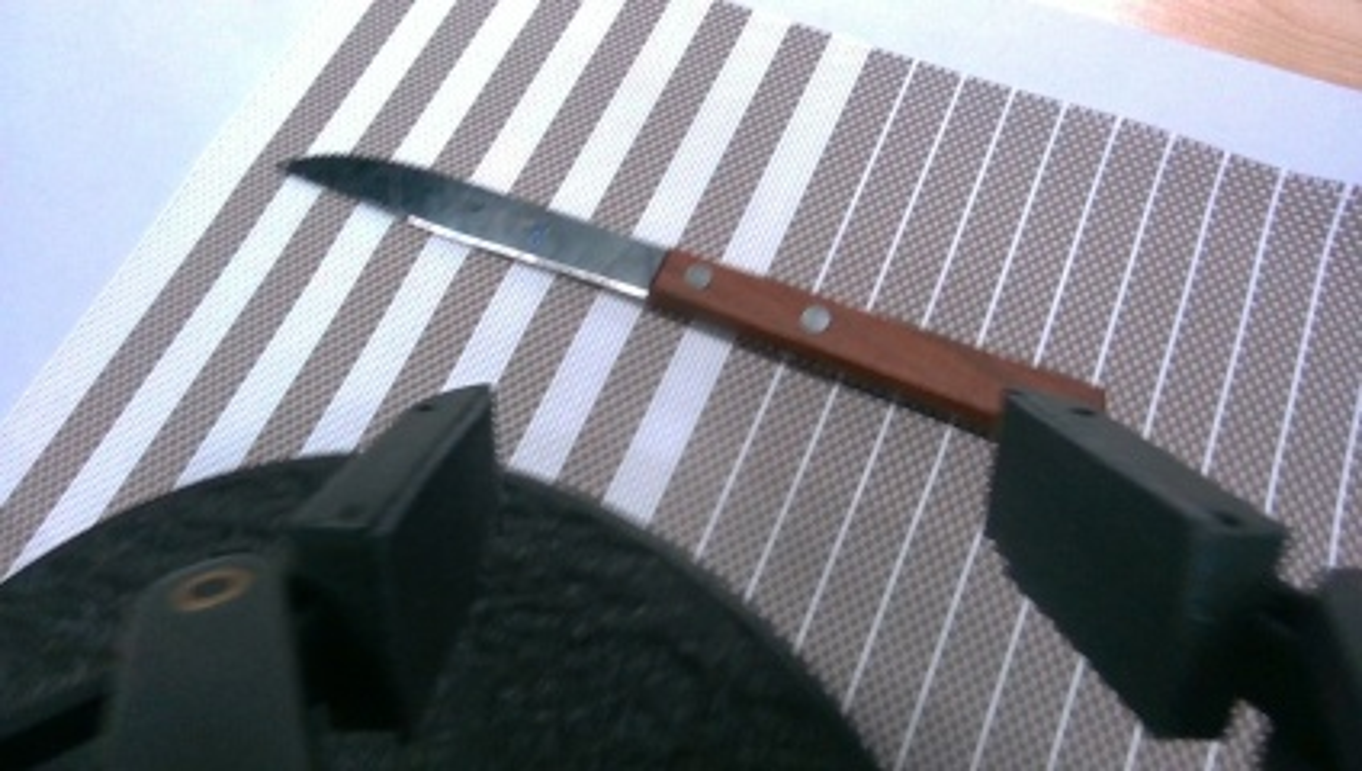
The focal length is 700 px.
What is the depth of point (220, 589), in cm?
6.2
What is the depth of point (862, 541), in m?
0.145
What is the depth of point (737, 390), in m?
0.157
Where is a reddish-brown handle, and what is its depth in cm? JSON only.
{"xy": [949, 377], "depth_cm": 14.4}
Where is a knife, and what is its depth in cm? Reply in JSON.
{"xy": [888, 354], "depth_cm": 14.6}
